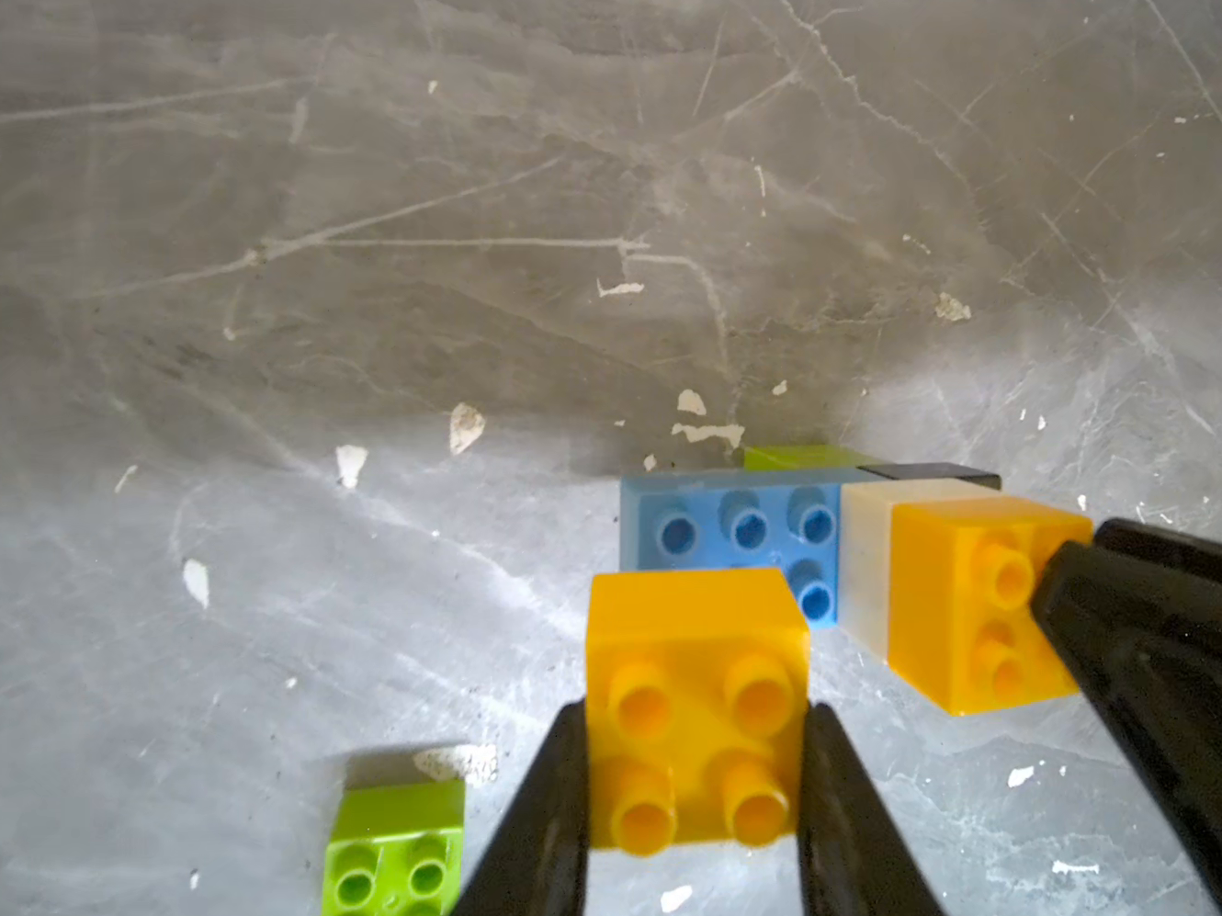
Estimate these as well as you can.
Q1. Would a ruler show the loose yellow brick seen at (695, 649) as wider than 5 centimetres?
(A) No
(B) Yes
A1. A

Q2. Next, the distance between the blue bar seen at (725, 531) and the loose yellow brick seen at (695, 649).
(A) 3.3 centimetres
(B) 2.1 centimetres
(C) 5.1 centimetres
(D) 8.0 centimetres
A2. C

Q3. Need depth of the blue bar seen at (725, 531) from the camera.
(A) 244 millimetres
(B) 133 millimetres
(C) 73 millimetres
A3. B

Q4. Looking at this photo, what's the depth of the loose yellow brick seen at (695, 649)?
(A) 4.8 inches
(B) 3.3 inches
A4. B

